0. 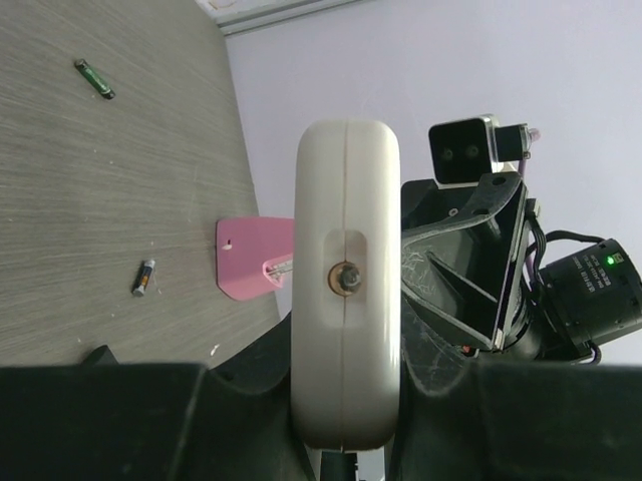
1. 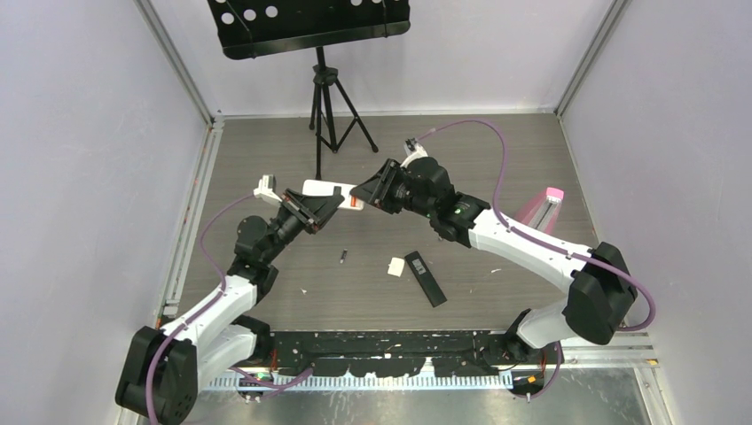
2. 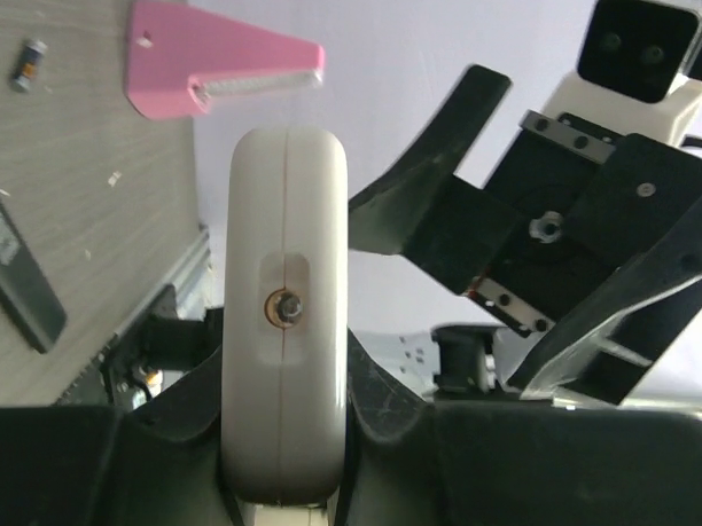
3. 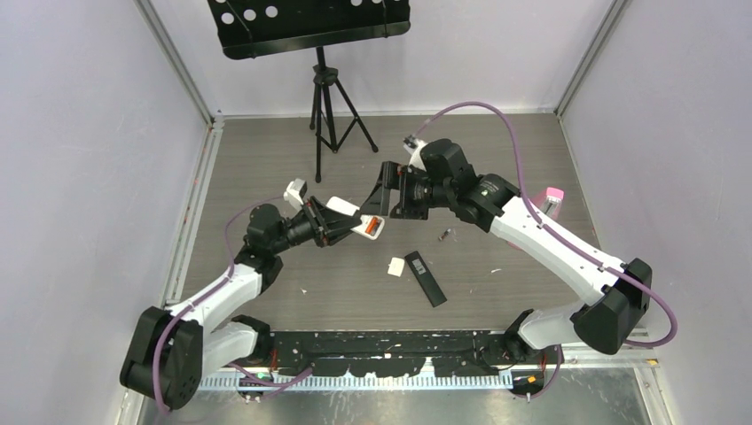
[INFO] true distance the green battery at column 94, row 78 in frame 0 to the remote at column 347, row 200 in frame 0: 45cm
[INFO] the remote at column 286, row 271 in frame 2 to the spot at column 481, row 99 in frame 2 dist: 20cm
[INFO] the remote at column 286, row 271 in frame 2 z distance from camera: 7cm
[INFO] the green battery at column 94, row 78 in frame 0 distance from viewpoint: 43cm
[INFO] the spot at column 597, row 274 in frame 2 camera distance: 23cm
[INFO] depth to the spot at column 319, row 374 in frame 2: 7cm
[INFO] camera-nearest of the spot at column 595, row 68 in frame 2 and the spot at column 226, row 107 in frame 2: The spot at column 595, row 68 in frame 2
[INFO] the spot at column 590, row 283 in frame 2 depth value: 24cm
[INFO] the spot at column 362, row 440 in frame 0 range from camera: 7cm
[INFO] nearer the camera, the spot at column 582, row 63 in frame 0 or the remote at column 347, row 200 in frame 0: The remote at column 347, row 200 in frame 0
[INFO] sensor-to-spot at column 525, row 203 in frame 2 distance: 25cm
